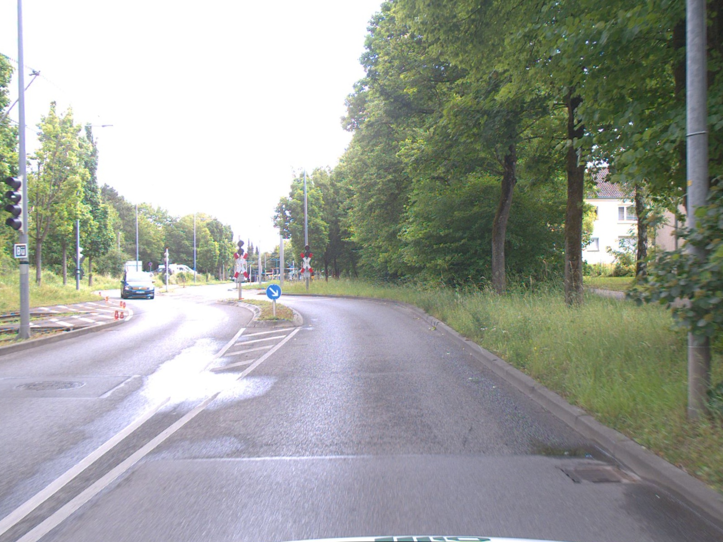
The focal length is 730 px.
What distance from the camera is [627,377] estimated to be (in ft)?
25.4

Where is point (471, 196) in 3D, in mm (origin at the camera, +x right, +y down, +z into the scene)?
(4134, -2674, 27364)

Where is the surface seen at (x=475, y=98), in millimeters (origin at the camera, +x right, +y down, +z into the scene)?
(3001, -4351, 19142)

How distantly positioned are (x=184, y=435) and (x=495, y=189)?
2155 centimetres

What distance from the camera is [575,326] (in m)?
11.6

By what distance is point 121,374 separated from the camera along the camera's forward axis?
429 inches

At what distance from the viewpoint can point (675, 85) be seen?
34.2 feet

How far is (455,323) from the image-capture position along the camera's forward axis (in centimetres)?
1640

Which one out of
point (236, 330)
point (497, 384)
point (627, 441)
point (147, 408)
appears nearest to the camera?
point (627, 441)

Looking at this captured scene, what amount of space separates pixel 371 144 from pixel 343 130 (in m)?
3.67

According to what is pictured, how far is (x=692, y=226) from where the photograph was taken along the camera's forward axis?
6.12 m

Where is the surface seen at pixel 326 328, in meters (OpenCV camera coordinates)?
(-0.87, 1.35, 18.24)

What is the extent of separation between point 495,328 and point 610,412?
618 centimetres

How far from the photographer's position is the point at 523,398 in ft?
27.3

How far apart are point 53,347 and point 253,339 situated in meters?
3.97

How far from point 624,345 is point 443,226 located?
17.2m

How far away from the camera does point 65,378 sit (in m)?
10.3

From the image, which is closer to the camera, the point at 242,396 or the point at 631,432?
the point at 631,432

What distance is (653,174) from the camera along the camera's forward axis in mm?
9000

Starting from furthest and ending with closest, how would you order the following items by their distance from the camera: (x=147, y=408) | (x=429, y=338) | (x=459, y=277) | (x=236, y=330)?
(x=459, y=277) > (x=236, y=330) > (x=429, y=338) > (x=147, y=408)

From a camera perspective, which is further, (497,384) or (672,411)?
(497,384)

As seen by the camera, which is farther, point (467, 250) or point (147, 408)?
point (467, 250)

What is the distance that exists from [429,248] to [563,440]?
777 inches
